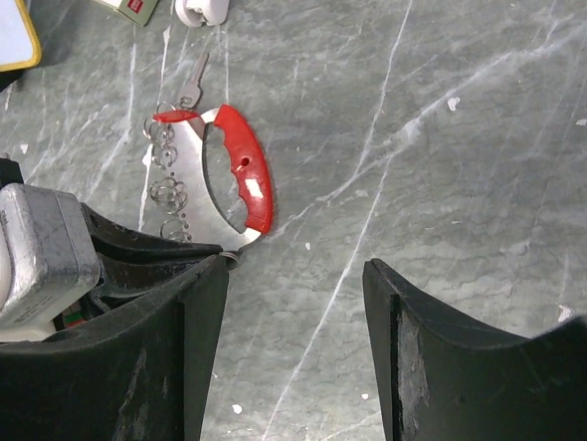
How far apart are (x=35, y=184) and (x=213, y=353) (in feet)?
1.268

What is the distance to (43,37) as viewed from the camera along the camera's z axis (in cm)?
45.2

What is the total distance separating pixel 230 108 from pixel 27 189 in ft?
0.688

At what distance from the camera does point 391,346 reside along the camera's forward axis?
0.100m

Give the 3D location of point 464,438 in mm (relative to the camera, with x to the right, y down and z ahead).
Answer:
(28, 36, 63)

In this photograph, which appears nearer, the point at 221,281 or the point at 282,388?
the point at 221,281

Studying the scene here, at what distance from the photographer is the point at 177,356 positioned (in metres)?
0.094

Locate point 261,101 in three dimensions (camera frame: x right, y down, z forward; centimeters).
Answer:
(-2.6, -9.8, 32.2)

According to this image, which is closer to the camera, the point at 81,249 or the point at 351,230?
the point at 81,249

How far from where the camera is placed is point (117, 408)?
0.214ft

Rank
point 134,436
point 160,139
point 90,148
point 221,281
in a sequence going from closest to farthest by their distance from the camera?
1. point 134,436
2. point 221,281
3. point 160,139
4. point 90,148

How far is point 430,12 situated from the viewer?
0.904ft

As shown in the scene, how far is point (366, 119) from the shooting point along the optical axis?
0.283 metres

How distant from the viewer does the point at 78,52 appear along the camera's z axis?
424 millimetres

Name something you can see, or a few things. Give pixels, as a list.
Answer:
- keyring (164,193)

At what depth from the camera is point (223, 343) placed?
0.303 m

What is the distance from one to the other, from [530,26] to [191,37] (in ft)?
0.915

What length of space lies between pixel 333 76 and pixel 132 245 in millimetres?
189
